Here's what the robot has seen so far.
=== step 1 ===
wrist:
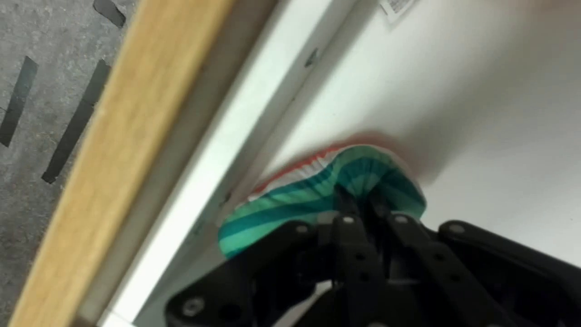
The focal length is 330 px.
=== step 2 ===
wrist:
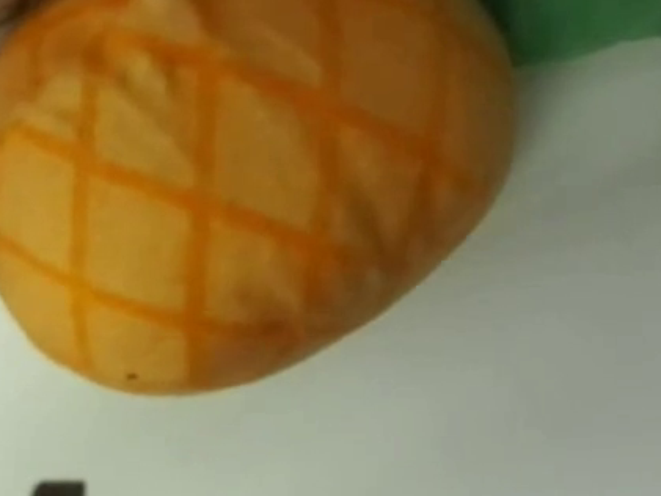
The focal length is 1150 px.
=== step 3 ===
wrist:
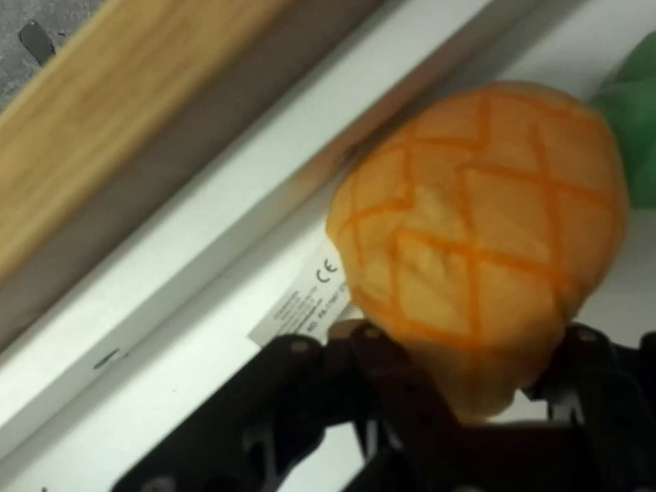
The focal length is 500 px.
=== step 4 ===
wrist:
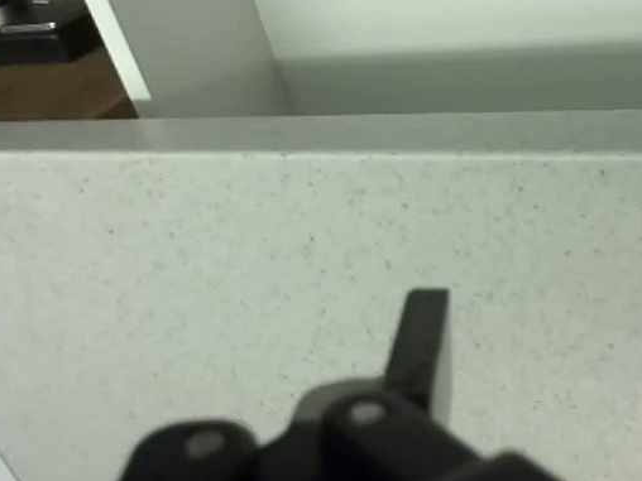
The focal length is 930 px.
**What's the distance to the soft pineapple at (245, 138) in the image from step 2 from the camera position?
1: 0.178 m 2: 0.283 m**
1

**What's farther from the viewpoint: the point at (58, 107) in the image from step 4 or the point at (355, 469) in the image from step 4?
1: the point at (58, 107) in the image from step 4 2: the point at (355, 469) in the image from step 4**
1

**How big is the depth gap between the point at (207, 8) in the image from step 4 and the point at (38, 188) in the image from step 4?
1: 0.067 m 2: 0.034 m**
1

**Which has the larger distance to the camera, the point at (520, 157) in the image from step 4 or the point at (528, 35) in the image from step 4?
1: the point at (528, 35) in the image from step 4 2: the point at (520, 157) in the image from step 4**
1

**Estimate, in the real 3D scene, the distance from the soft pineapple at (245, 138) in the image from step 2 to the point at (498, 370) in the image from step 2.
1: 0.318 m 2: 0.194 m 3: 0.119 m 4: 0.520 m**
3

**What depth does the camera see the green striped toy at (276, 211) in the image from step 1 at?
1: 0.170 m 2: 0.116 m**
1

